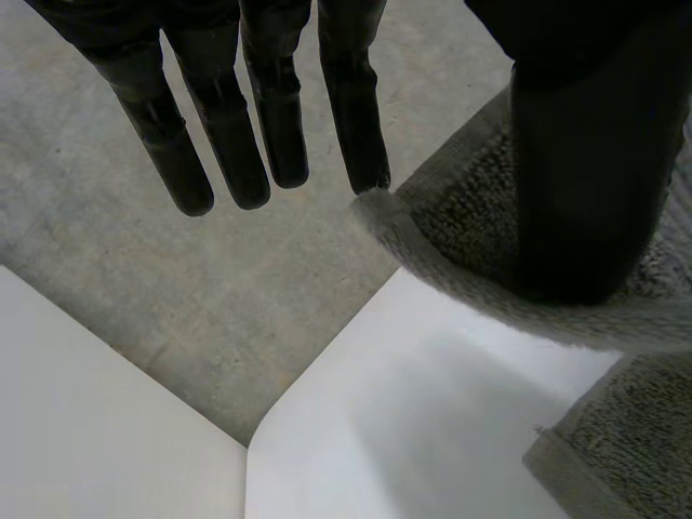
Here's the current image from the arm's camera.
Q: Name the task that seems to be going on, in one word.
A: Folding
Q: For pixel column 94, row 482 and the grey speckled floor at column 162, row 281, whose distance to the camera is larger? Reply in plain English.
A: It would be the grey speckled floor at column 162, row 281.
Q: What depth would a depth sensor at the camera report for pixel column 329, row 394? [inches] Reply in plain English.
A: Roughly 16 inches.
Q: How far off is pixel column 307, row 495 from the grey speckled floor at column 162, row 281? [inches] Reply in plain English.
A: Around 11 inches, point to point.
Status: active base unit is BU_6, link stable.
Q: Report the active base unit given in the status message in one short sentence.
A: The active base unit is BU_6.
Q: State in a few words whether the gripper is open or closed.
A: Mostly open, fingers extended
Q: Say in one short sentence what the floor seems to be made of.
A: The floor seems to be made of concrete.
